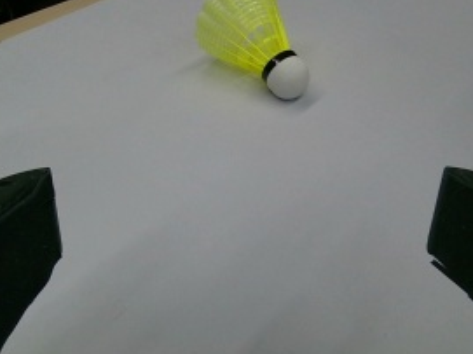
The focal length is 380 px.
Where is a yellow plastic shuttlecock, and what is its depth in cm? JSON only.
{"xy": [239, 34], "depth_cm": 24.2}
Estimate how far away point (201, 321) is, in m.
0.14
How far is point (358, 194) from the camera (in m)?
0.18
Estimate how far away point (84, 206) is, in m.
0.19
